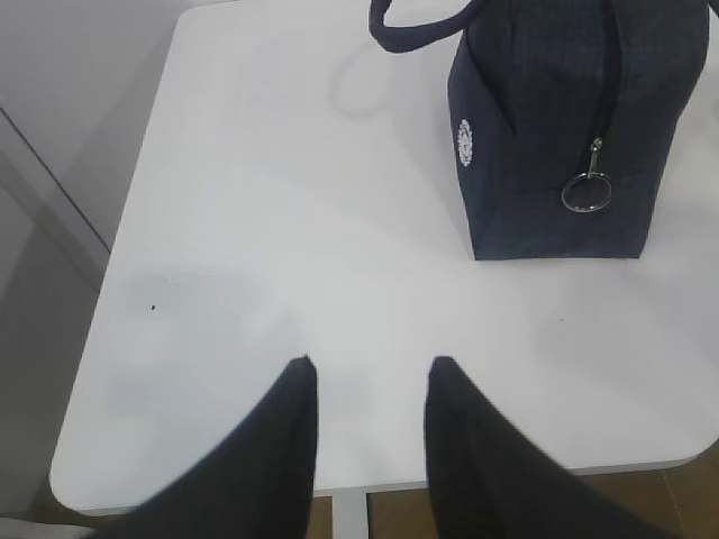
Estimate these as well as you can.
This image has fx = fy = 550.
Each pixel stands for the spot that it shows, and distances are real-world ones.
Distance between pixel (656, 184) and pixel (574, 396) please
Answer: Pixel (574, 396) lies at a distance from pixel (656, 184) of about 14.9 cm.
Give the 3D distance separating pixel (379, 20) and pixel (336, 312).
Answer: The actual distance between pixel (379, 20) and pixel (336, 312) is close to 20.6 cm.
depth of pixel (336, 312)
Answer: The distance from the camera to pixel (336, 312) is 40.5 cm.
